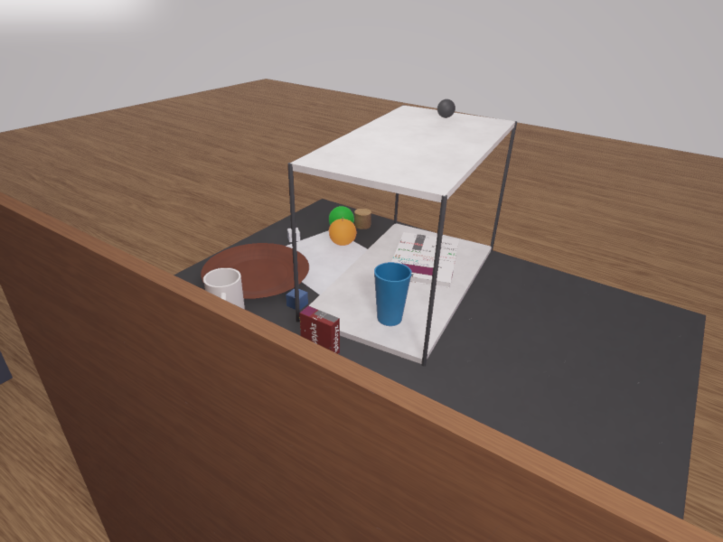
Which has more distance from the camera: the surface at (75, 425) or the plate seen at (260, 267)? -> plate seen at (260, 267)
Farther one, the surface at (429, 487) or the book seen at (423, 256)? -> book seen at (423, 256)
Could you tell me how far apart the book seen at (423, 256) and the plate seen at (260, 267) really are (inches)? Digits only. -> 14.9
